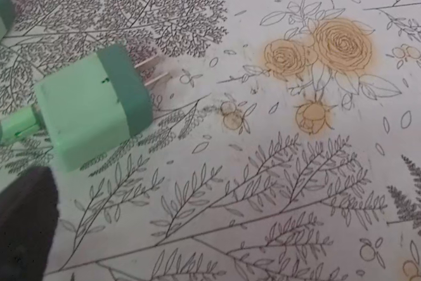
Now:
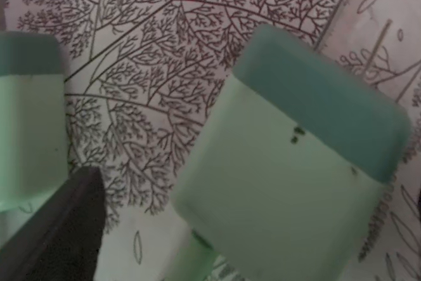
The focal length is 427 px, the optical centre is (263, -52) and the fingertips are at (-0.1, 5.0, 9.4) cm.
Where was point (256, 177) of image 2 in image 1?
[77, 89]
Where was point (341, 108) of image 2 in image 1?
[128, 82]
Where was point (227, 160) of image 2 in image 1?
[69, 79]
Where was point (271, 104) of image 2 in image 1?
[102, 68]
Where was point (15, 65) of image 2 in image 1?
[0, 6]
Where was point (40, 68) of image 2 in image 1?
[4, 18]
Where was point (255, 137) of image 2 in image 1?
[87, 76]
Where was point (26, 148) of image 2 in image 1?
out of view
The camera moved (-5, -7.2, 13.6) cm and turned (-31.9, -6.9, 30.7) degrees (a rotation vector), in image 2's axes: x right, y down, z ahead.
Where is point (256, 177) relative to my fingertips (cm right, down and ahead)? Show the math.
In image 1: (77, 89)
Lens distortion: small
Without the rotation = (77, 89) rotated by (31.9, 6.9, -30.7) degrees = (172, -90)
Shift in y = -90 − 177 = -267 px
Pixels from centre = -90 − (-52) = -38 px
Depth = (focal length × move down − pixels from centre × move ahead) ÷ shift = (427 × (-7.2) − (-38) × 13.6) ÷ (-267) = (-3074.4 − (-516.8)) ÷ (-267) = -2557.6 ÷ (-267) = 9.6 cm
Right of the camera ≈ -0.2 cm
Down from the camera ≈ 4.8 cm
From the fingertips = (right, down, depth) − fingertips = (-0.2, 4.8, 9.6) − (-0.1, 5.0, 9.4) = (-0.1, -0.2, 0.2) cm
Between the fingers? yes
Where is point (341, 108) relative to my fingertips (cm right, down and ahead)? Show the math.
In image 1: (128, 82)
Lens distortion: small
Without the rotation = (128, 82) rotated by (31.9, 6.9, -30.7) degrees = (206, -118)
Shift in y = -118 − 108 = -226 px
Pixels from centre = -118 − (-52) = -66 px
Depth = (focal length × move down − pixels from centre × move ahead) ÷ shift = (427 × (-7.2) − (-66) × 13.6) ÷ (-226) = (-3074.4 − (-897.6)) ÷ (-226) = -2176.8 ÷ (-226) = 9.6 cm
Right of the camera ≈ 1.8 cm
Down from the camera ≈ 3.4 cm
From the fingertips = (right, down, depth) − fingertips = (1.8, 3.4, 9.6) − (-0.1, 5.0, 9.4) = (1.9, -1.6, 0.2) cm
Between the fingers? maybe
